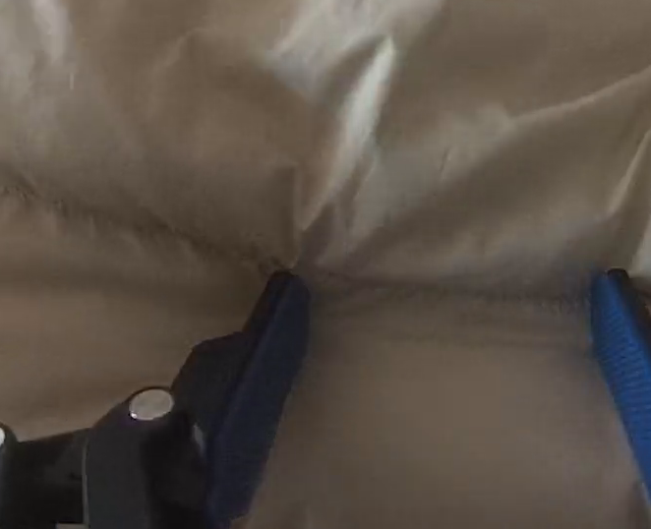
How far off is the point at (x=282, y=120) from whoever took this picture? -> roughly 107 millimetres
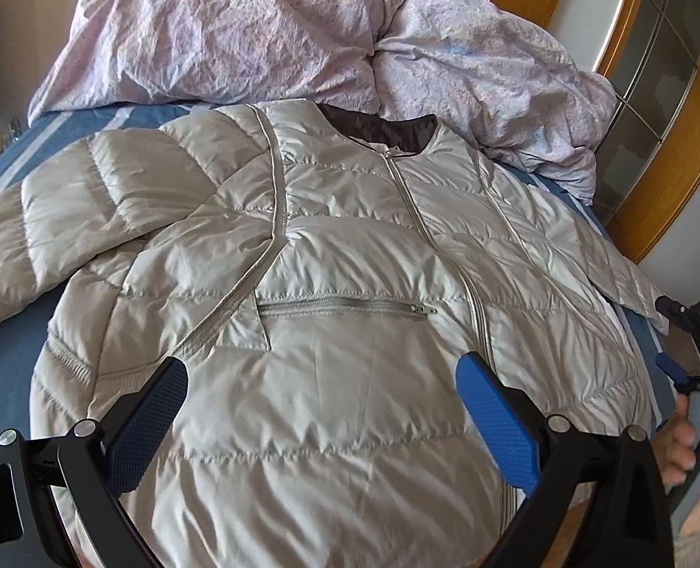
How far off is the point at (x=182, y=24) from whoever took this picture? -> roughly 313 millimetres
